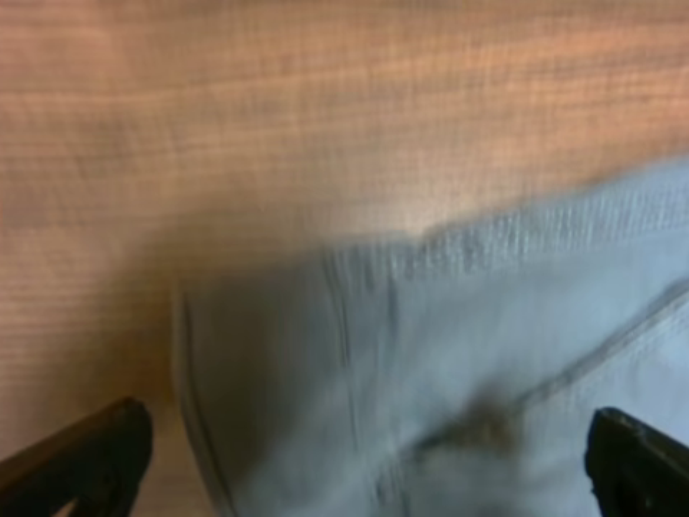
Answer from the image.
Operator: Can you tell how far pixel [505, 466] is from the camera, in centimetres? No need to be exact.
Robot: 13
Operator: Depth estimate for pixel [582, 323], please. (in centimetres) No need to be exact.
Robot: 14
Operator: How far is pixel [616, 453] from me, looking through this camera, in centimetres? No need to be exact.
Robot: 8
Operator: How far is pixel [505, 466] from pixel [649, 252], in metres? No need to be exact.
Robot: 0.08
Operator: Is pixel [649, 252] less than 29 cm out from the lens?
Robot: Yes.
